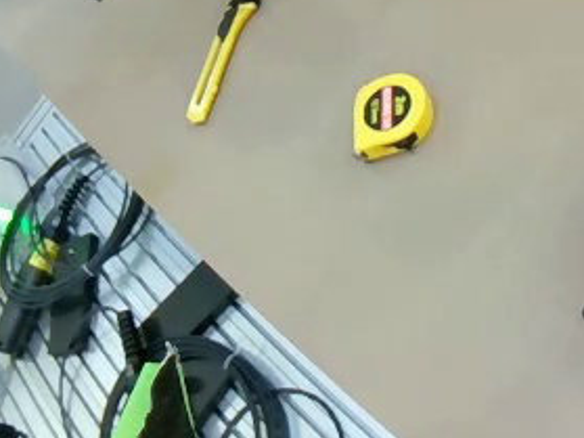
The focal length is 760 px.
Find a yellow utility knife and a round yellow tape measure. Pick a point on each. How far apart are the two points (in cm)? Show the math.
Yellow utility knife: at (243, 5), depth ≈ 70.9 cm
Round yellow tape measure: at (392, 110), depth ≈ 54.9 cm
Gap in the image plane ≈ 17.6 cm
Depth gap = 70.9 - 54.9 = 16.0 cm
Total distance = sqrt(gap in the image plane^2 + depth gap^2) = sqrt(17.6^2 + 16.0^2) = 23.8 cm
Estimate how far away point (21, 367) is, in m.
0.851
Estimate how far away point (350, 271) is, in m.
0.526
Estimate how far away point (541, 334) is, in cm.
44.0
